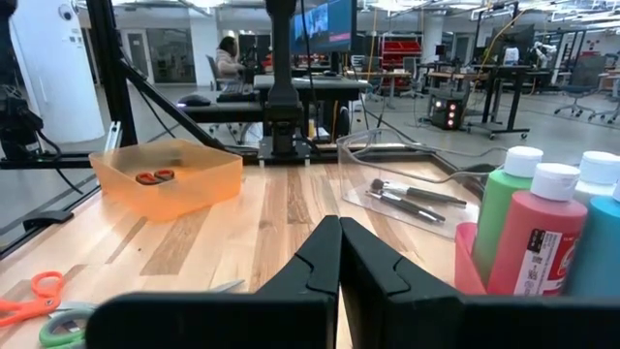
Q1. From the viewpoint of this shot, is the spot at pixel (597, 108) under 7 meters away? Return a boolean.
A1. True

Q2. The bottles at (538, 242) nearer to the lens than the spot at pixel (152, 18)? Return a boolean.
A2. True

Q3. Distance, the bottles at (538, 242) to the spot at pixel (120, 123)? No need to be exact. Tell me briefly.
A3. About 0.8 meters, straight-line.

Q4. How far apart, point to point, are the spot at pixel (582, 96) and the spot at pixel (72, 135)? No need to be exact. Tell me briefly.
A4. About 6.6 meters.

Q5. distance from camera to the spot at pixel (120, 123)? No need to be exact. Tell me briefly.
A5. Roughly 0.7 meters.

